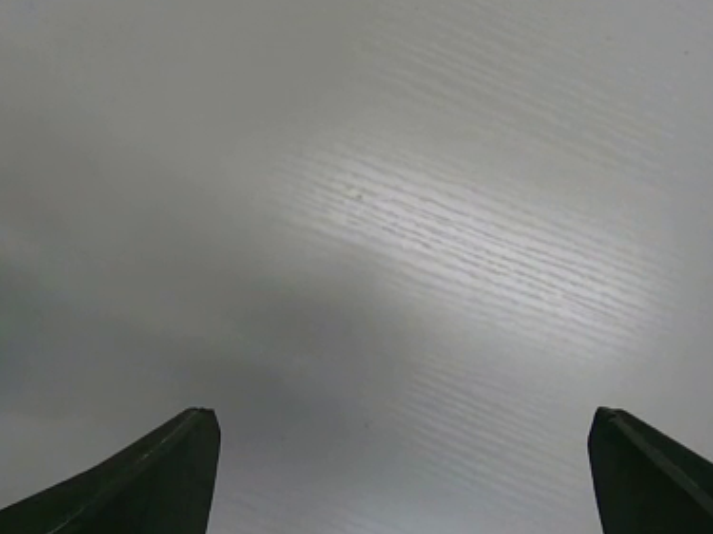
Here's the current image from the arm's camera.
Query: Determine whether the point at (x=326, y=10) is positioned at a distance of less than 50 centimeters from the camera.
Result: yes
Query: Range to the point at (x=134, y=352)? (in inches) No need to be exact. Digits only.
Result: 13
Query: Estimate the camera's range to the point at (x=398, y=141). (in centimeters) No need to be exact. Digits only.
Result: 32
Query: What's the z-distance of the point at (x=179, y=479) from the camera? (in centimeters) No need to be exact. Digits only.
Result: 12
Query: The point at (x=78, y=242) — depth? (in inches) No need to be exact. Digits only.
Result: 13
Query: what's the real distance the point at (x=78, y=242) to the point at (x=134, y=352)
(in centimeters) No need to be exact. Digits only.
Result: 5
